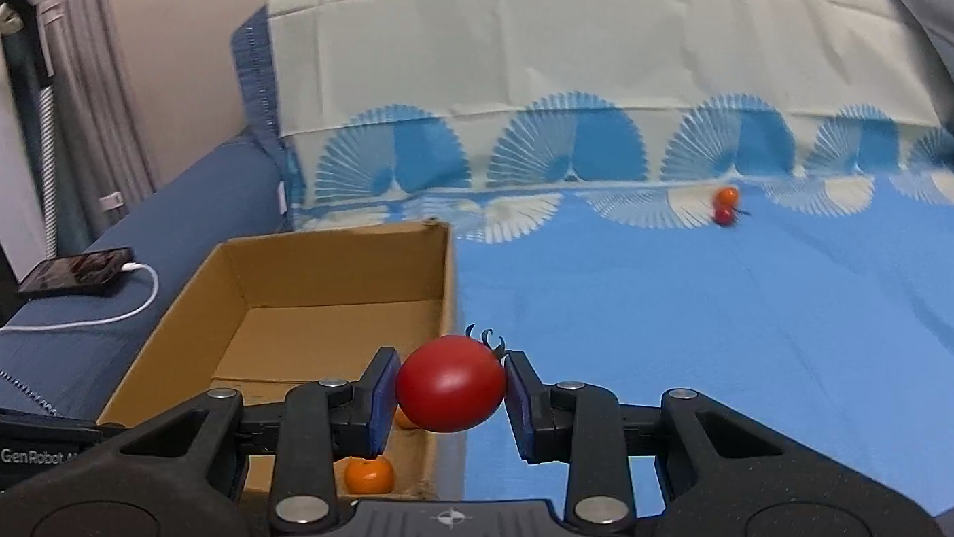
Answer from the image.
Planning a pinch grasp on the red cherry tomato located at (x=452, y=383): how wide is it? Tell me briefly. 28 mm, roughly.
